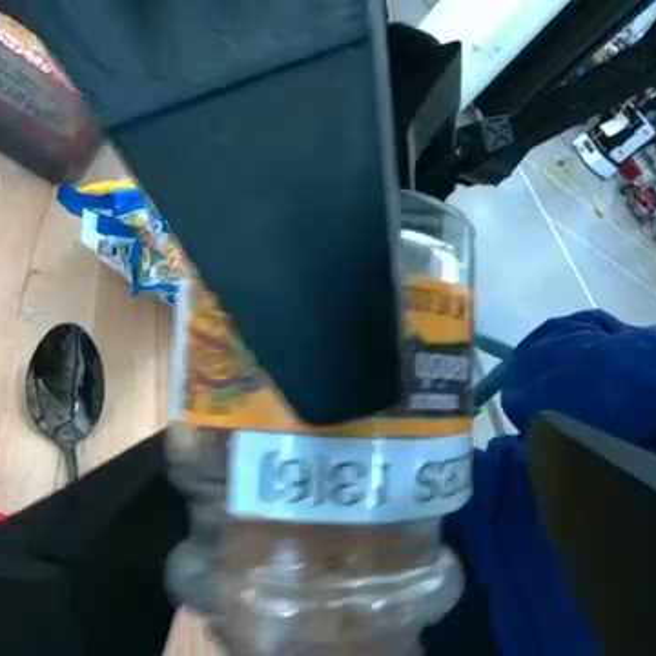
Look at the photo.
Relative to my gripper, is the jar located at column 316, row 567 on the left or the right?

Left

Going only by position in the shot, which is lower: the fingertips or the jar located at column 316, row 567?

The jar located at column 316, row 567

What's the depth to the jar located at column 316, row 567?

0.064 m

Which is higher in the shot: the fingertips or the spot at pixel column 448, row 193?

The spot at pixel column 448, row 193

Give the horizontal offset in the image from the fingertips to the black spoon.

Left by 0.153 m

